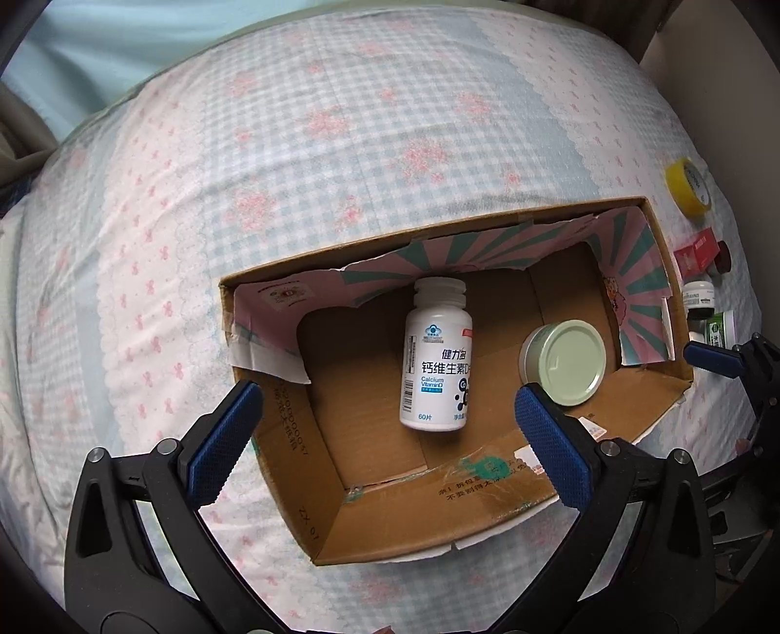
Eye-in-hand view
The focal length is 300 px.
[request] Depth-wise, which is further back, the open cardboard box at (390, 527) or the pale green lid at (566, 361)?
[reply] The pale green lid
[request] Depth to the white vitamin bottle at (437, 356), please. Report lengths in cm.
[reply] 19.0 cm
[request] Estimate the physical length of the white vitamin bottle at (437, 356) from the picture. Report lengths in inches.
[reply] 4.1 in
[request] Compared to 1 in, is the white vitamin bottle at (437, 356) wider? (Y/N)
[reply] Y
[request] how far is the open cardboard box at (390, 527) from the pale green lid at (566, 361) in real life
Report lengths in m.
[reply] 0.173 m
